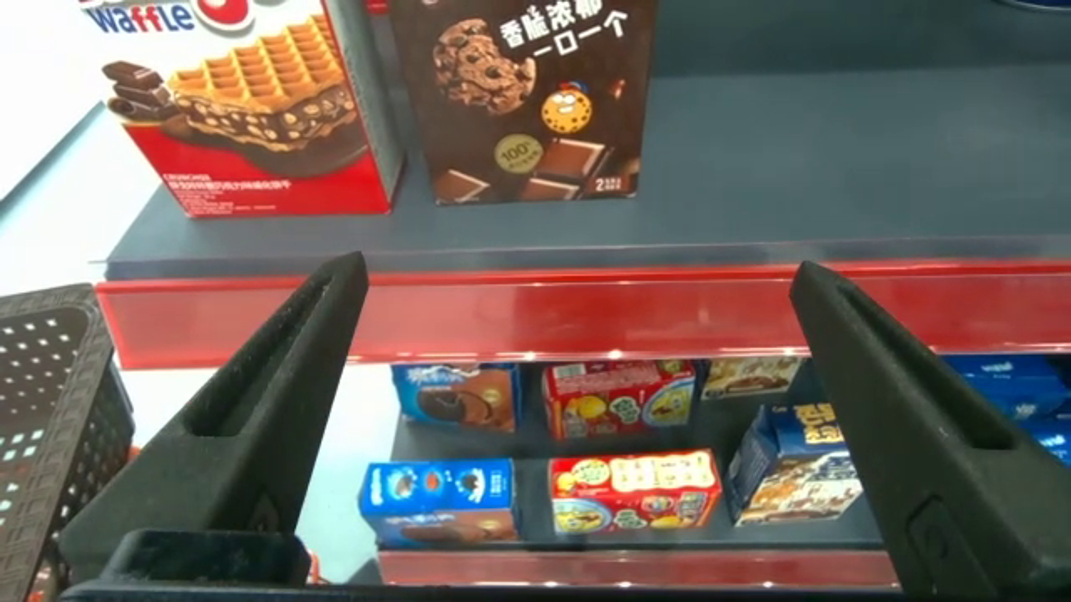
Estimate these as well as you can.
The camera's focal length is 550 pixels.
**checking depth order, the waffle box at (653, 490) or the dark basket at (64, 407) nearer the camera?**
dark basket

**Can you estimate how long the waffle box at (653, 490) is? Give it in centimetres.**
13.7

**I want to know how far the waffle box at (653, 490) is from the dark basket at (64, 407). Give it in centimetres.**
38.4

